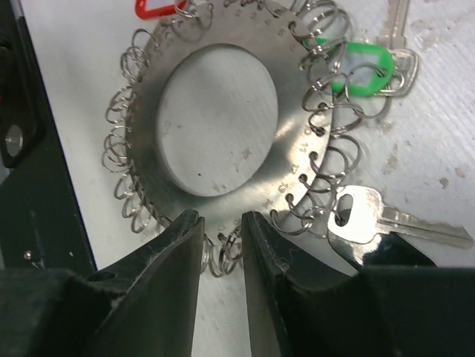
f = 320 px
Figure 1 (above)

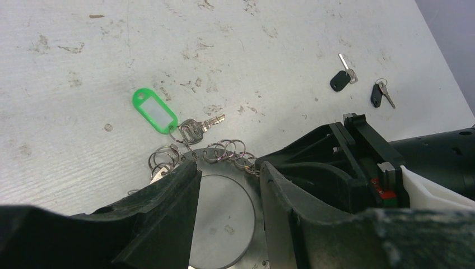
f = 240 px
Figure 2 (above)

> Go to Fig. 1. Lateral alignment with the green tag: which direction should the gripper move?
Right.
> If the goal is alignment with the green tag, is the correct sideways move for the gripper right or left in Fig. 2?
Left.
